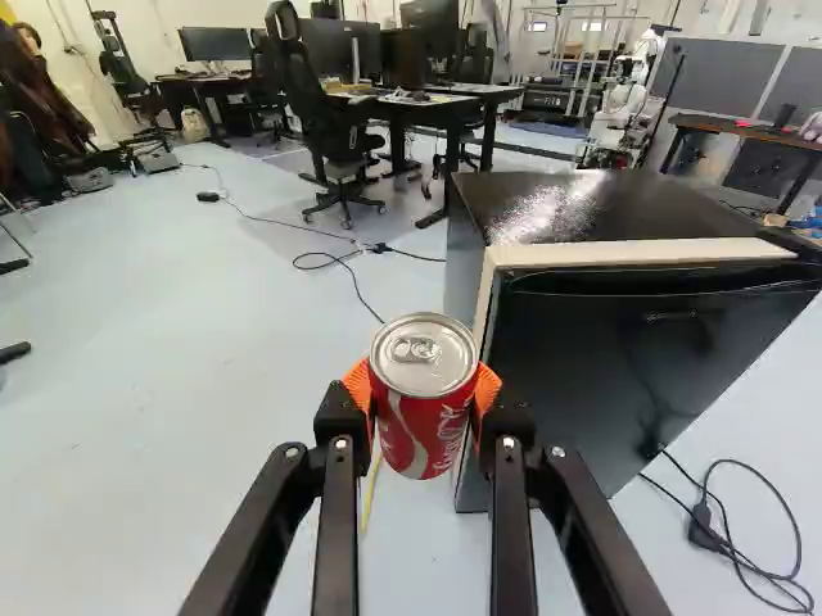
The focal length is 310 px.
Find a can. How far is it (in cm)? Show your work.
Location: (424, 358)
Endpoints: (373, 396), (472, 396)
Apparent size = 472 - 373 = 99 px
True size: about 5.1 cm
Distance from the camera = focal length * true size / apparent size = 310 * 5.1 / 99 = 16.0 cm
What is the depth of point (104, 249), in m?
2.040
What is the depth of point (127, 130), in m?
4.337
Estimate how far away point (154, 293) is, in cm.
165.4
